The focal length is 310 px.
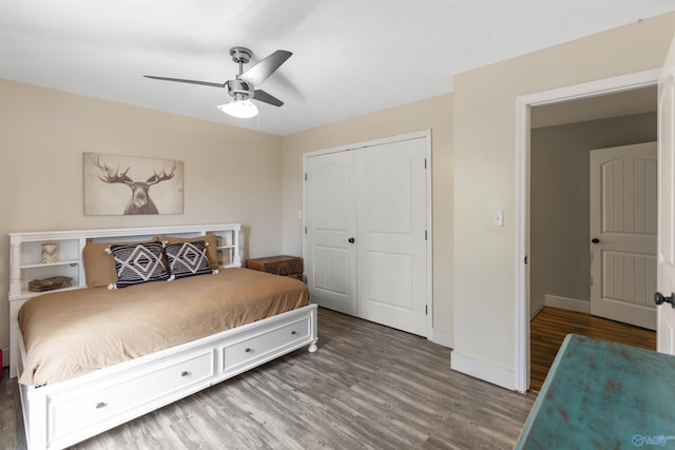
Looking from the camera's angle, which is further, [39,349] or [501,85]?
[501,85]

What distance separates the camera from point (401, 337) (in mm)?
3287

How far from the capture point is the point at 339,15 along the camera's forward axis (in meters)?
1.80

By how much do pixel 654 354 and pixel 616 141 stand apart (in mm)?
4131

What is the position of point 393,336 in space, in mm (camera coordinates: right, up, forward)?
(596, -1180, 3314)

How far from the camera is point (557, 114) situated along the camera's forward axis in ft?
11.9

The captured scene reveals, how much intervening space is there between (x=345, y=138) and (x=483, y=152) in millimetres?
1864

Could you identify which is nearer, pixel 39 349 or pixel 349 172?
pixel 39 349

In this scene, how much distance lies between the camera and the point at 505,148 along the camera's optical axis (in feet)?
7.66

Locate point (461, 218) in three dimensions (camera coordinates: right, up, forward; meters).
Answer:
(1.03, 0.05, 2.60)

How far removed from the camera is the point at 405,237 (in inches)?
134

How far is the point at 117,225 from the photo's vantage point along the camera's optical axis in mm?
3232

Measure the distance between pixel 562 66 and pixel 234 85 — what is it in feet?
7.25

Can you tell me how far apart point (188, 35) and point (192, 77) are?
69cm

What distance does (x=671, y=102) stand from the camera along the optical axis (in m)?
1.35

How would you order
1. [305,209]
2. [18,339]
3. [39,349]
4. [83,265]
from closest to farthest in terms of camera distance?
[39,349]
[18,339]
[83,265]
[305,209]

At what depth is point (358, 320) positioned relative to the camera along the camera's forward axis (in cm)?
379

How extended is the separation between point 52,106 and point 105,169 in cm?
65

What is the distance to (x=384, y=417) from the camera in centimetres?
202

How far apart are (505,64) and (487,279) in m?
1.63

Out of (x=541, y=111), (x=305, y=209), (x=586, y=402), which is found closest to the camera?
(x=586, y=402)

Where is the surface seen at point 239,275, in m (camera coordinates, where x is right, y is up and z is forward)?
(-0.96, -0.50, 3.10)
